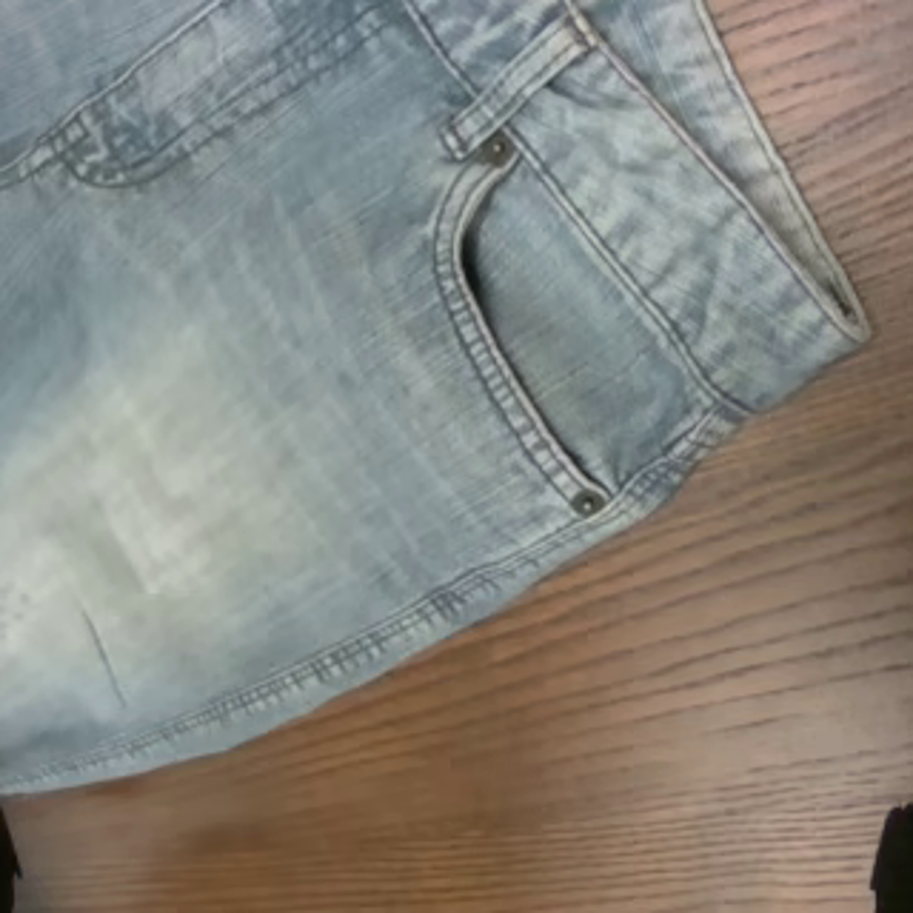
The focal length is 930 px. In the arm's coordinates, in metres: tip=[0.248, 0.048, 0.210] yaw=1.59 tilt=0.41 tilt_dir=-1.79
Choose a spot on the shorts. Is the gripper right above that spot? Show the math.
Shorts: at (358, 272)
Going straight down, the gripper lands at: (711, 422)
Gap right in the image ~ -0.125 m
Gap up in the image ~ 0.036 m
Image right, in the arm's axes = (cos(yaw), sin(yaw)) = (cos(1.59), sin(1.59)) = (-0.019, 1.000)
Image up, in the arm's axes = (-sin(yaw), cos(yaw)) = (-1.000, -0.019)
Move = gap right * image right + gap up * image up = -0.125 * (-0.019, 1.000) + 0.036 * (-1.000, -0.019) = (-0.034, -0.126) m
Target = tip + move = (0.248, 0.048) + (-0.034, -0.126) = (0.214, -0.078) m
Distance to move = sqrt((-0.034)**2 + (-0.126)**2) = 0.131 m
Lined up (within 0.02 m)? 0.131 >= 0.02, so no
